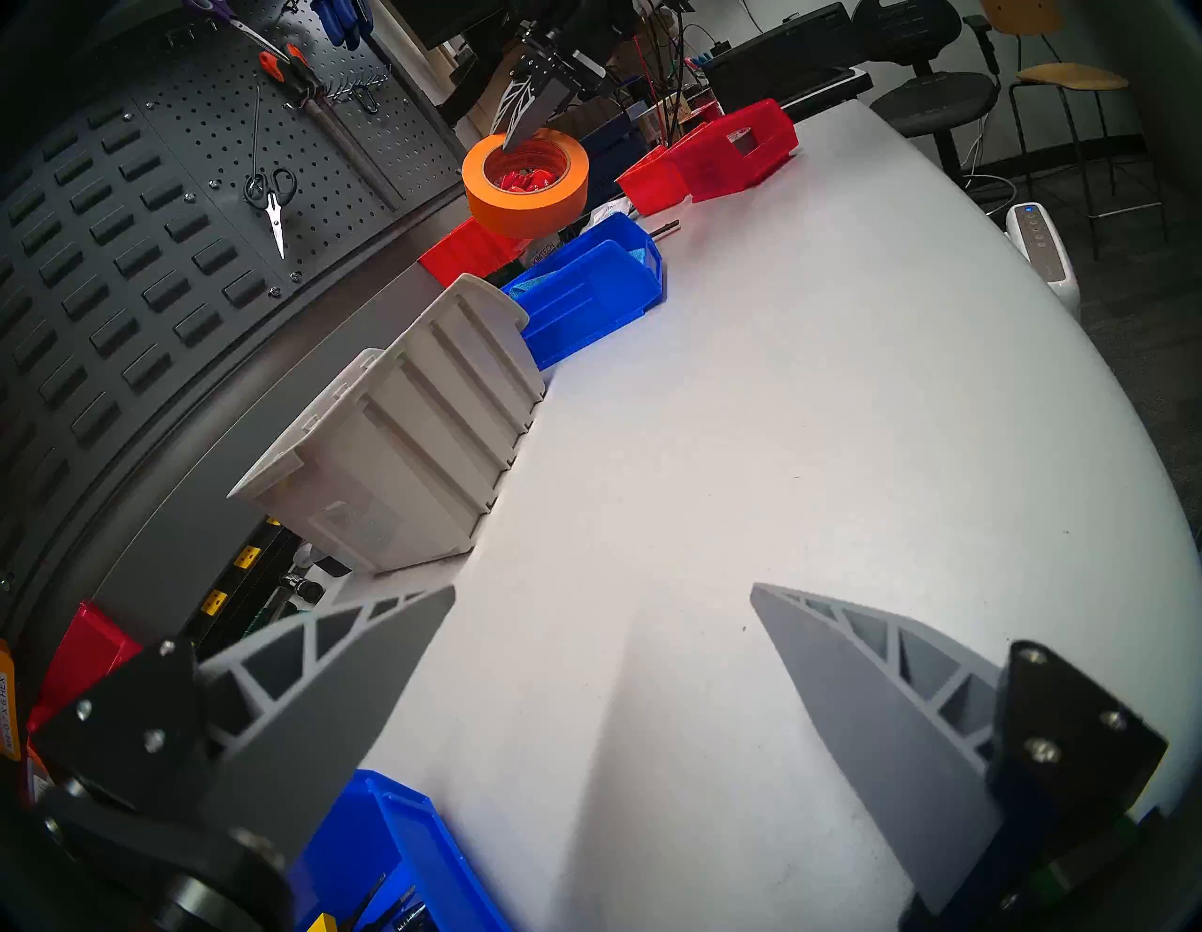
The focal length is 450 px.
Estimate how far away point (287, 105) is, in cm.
50.7
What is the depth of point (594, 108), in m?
1.12
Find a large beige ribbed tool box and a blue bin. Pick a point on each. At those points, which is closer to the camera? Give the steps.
Large beige ribbed tool box: pixel (386, 470), depth ≈ 26.2 cm
Blue bin: pixel (348, 865), depth ≈ 14.7 cm
Depths: 14.7 < 26.2
Answer: blue bin
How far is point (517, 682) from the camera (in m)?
0.20
